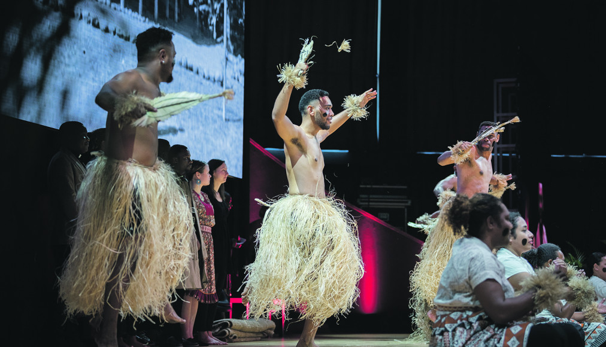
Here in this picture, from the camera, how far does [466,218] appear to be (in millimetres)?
4535

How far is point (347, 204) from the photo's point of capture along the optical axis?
38.7 feet

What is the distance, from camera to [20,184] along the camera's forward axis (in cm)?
587

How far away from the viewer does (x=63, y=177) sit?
19.3 feet

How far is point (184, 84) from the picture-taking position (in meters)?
8.48

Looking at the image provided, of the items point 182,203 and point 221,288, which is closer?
point 182,203

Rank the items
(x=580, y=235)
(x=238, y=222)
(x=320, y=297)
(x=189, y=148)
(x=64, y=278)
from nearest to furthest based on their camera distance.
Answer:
1. (x=64, y=278)
2. (x=320, y=297)
3. (x=189, y=148)
4. (x=238, y=222)
5. (x=580, y=235)

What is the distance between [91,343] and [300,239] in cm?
152

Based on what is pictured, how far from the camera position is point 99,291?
5.14 meters

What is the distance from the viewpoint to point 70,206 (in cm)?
587

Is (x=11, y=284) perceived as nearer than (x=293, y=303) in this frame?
Yes

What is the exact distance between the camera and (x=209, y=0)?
30.7 feet

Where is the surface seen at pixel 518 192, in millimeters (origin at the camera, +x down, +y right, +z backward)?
(194, 2219, -12672)

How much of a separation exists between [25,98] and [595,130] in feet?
28.6

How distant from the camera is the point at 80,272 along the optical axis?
16.7 ft

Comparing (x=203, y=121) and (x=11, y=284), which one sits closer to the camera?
(x=11, y=284)

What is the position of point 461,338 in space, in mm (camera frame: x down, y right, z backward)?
(558, 536, -4168)

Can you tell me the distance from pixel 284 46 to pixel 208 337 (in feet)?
16.9

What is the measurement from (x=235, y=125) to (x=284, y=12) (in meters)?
3.32

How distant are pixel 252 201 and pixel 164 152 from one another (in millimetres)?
3906

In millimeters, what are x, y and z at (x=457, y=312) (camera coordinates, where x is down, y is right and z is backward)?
(483, 537, -4277)

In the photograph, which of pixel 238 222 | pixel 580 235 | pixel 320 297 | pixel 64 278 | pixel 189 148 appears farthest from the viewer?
pixel 580 235

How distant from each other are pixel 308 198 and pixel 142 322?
66.1 inches
